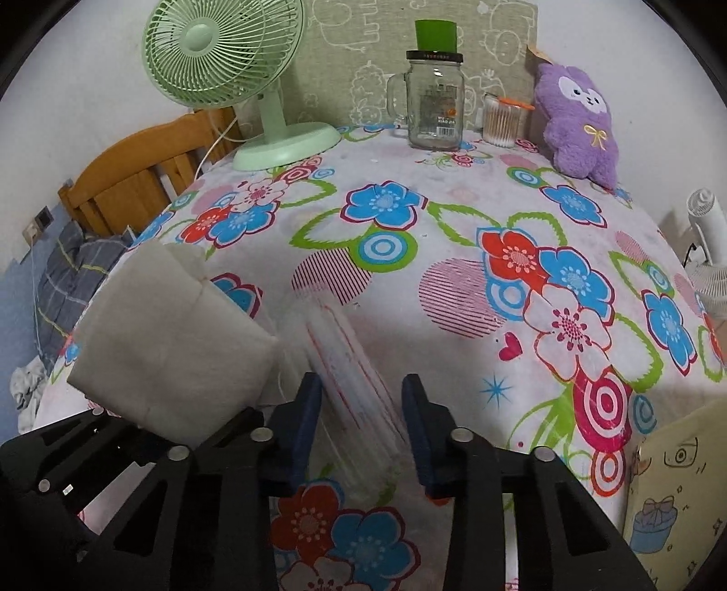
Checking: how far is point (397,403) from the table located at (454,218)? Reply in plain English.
distance from point (397,403) to the table located at (454,218) is roughly 15.9cm
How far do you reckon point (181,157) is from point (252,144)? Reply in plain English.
Point (252,144) lies at a distance from point (181,157) of about 26.7cm.
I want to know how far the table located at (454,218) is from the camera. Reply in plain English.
Seen from the camera, the table located at (454,218) lies at a depth of 21.2cm.
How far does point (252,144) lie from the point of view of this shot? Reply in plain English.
From where the picture was taken, point (252,144) is about 36.2cm away.
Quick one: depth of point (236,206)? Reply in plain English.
The depth at point (236,206) is 26.8cm.
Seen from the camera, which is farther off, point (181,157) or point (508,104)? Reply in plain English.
Of point (181,157) and point (508,104), the more distant from the viewpoint is point (181,157).
